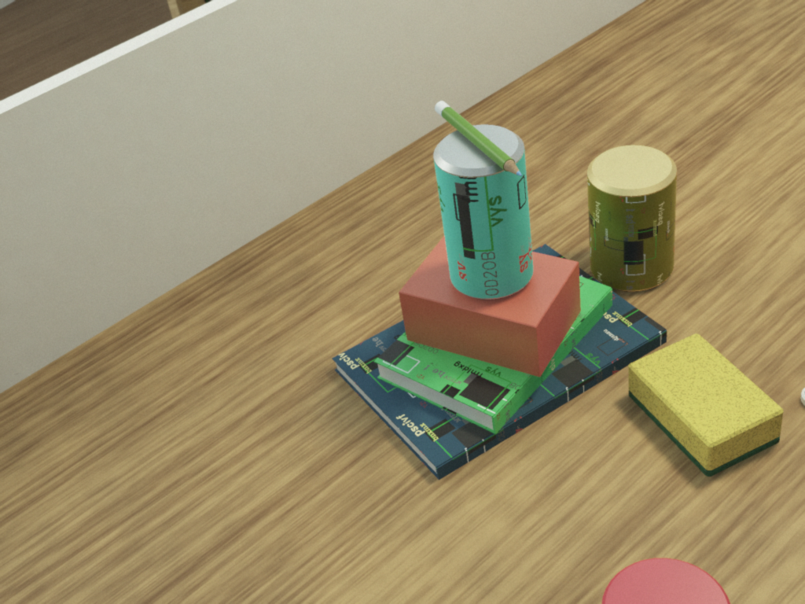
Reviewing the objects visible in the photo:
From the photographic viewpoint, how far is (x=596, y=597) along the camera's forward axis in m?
0.73

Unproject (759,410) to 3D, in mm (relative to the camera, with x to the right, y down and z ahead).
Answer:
(259, 78, 787)

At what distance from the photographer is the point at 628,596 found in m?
0.61

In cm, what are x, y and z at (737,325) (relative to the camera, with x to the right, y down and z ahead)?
(28.1, 1.9, 90.8)

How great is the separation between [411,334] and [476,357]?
60 millimetres

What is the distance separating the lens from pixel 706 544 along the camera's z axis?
0.75 meters

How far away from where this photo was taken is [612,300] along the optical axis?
93.1cm

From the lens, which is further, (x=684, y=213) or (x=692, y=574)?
(x=684, y=213)

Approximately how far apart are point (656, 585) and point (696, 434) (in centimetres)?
18.8

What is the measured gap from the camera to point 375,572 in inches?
30.20

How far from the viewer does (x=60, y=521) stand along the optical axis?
844mm

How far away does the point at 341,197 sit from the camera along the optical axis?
1133 millimetres

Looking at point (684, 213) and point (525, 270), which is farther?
point (684, 213)

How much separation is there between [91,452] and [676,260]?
0.54 metres

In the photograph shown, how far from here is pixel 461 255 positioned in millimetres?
817

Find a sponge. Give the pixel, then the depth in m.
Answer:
(704,404), 0.798 m

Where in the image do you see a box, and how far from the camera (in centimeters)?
[494, 324], 83.2 centimeters

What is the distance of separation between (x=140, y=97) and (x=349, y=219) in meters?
0.25
